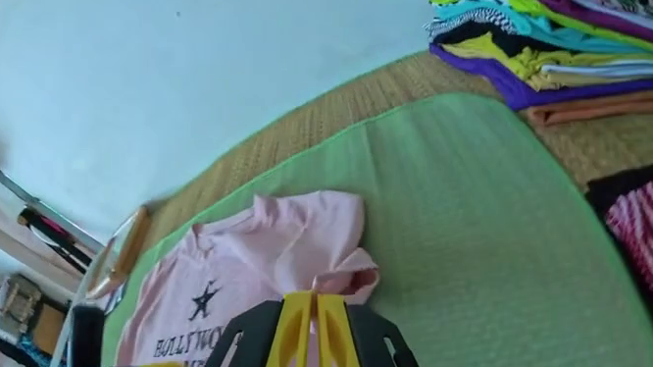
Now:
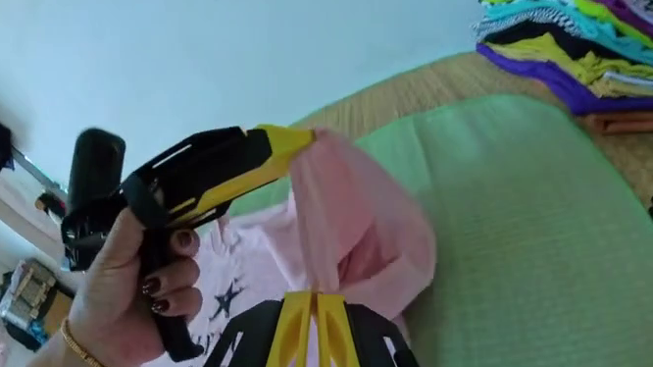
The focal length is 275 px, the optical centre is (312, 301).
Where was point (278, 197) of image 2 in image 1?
[245, 203]
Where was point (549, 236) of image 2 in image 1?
[480, 228]
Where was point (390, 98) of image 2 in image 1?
[348, 102]
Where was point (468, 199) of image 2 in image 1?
[409, 198]
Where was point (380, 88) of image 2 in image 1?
[340, 92]
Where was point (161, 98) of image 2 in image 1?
[132, 112]
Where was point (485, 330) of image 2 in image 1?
[419, 314]
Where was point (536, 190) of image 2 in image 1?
[472, 185]
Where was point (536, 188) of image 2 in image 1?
[472, 184]
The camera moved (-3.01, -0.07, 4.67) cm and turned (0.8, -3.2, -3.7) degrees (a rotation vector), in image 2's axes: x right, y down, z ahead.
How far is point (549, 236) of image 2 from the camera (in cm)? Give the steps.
Match in image 1: (480, 228)
Lens distortion: too large to triangulate
Depth by eye ≈ 21.0 cm
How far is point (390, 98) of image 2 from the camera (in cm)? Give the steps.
Match in image 1: (348, 102)
Lens distortion: too large to triangulate
Depth by eye ≈ 52.9 cm
